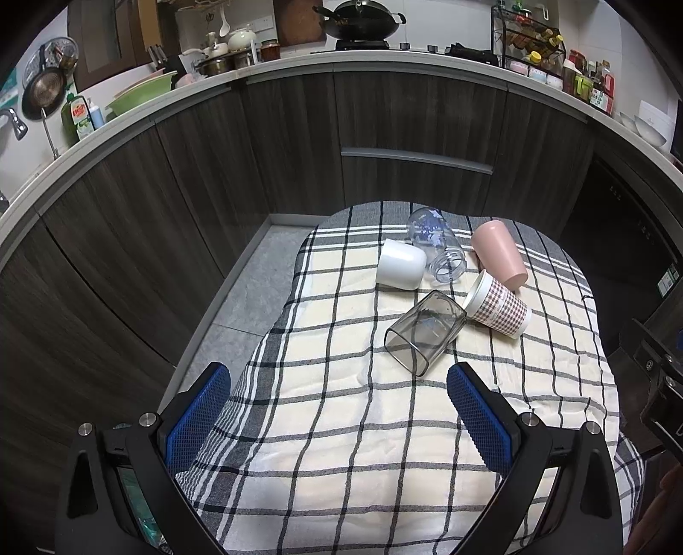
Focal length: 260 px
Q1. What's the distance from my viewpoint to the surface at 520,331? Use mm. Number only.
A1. 292

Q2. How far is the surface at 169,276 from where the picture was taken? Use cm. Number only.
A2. 68.3

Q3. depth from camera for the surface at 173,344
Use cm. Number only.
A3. 72.1

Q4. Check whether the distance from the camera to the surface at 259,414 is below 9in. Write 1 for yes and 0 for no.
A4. 0

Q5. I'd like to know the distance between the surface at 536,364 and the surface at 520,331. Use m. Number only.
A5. 0.066

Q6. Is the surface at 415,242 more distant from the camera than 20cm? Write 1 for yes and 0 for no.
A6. 1

